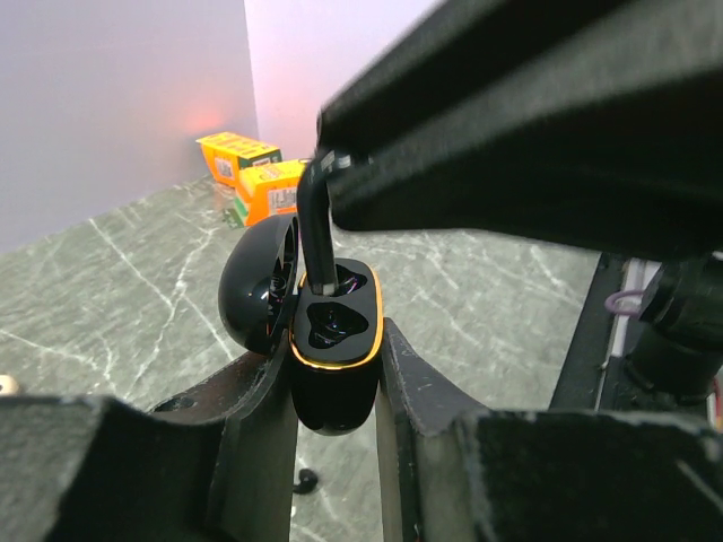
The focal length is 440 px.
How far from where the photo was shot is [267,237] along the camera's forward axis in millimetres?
110

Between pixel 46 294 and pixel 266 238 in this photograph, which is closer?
pixel 266 238

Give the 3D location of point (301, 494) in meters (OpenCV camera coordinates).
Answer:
(-0.044, 0.162, 0.324)

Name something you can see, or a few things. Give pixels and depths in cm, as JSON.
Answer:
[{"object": "charging case", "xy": [337, 340], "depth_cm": 10.7}]

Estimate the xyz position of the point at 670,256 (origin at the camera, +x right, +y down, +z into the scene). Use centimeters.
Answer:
(6.5, -0.4, 9.2)

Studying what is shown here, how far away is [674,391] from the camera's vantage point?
1.252 ft

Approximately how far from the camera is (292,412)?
110mm

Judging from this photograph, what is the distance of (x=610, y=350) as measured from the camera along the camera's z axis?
18.00 inches

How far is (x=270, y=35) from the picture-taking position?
79.2cm

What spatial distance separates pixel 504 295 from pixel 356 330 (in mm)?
455

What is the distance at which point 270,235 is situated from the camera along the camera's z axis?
4.38 inches

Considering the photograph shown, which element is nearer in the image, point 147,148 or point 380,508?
point 380,508

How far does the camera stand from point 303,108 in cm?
83.2

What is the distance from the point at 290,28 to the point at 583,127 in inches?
32.54

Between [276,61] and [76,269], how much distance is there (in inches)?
19.83

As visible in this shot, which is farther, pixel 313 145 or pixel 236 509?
pixel 313 145

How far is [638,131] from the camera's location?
2.40 inches

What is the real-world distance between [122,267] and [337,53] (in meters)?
0.481
